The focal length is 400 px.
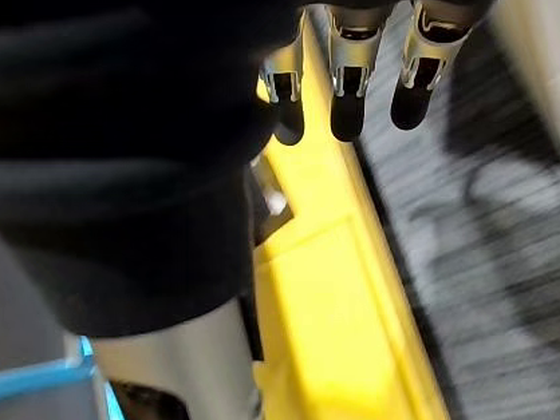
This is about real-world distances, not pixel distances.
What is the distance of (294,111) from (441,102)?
528 millimetres

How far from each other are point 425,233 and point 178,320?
60.0 centimetres

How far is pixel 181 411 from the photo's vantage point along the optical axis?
0.249ft

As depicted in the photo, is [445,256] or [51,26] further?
[445,256]

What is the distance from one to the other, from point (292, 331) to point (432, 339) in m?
0.242

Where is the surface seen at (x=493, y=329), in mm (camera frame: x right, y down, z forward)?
(300, 169, 544)

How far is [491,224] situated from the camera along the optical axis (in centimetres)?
55.1

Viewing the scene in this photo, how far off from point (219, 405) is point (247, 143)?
0.051 m

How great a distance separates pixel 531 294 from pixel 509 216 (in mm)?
110

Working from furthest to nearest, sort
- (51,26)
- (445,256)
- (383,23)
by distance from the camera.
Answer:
(445,256)
(383,23)
(51,26)

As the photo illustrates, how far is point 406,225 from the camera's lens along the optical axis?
2.081 feet

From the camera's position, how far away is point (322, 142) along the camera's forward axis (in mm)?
498

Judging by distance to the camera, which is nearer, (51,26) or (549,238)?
(51,26)

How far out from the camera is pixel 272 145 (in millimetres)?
540

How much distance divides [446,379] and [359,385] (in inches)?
8.66

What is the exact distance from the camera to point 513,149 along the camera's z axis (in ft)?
1.756

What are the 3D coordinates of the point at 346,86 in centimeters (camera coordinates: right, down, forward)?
(2.7, -5.1, 16.1)

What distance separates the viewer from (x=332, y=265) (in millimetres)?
478

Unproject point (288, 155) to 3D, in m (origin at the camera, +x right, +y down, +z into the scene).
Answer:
(0.011, -0.072, 0.525)

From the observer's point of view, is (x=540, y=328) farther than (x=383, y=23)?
Yes

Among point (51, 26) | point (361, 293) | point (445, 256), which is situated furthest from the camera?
point (445, 256)

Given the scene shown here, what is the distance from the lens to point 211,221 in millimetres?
63

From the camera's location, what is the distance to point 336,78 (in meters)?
0.160
